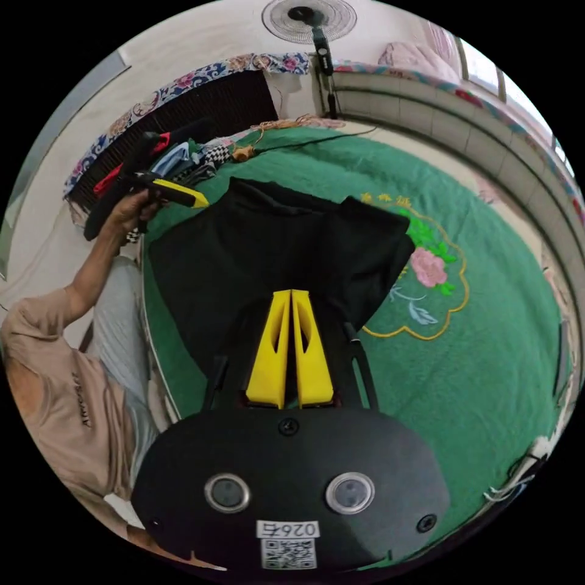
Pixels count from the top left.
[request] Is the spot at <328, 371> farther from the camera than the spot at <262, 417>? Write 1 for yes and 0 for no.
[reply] 1
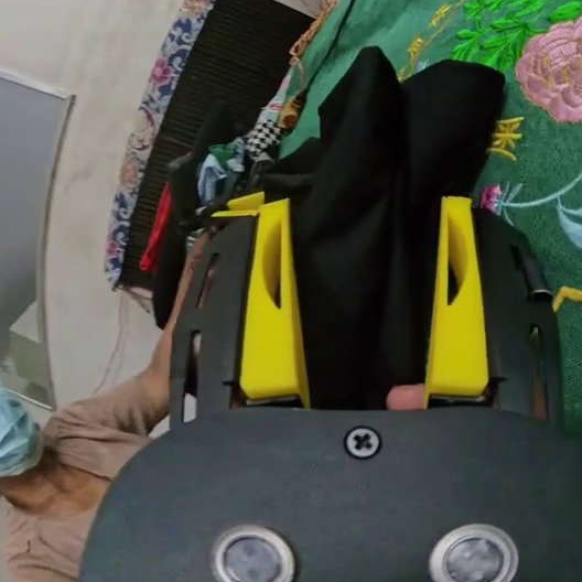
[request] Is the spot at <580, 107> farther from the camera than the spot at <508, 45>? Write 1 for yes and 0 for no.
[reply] 0
